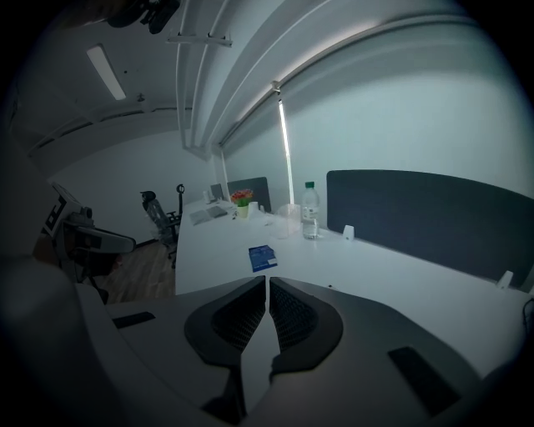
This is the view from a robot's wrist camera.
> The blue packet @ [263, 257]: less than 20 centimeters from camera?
no
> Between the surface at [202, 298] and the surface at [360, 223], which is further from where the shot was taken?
the surface at [360, 223]
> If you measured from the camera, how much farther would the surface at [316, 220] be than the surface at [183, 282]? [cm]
12.2 centimeters
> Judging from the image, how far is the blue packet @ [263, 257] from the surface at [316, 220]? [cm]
23.4 centimeters
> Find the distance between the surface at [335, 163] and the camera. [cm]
65.2 centimeters
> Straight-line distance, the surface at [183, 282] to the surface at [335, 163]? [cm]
89.9 centimeters
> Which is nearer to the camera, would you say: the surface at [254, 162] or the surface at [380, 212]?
the surface at [380, 212]
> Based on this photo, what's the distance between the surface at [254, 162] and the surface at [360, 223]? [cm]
130.9 centimeters
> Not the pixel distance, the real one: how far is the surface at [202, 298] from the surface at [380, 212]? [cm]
45.6 centimeters
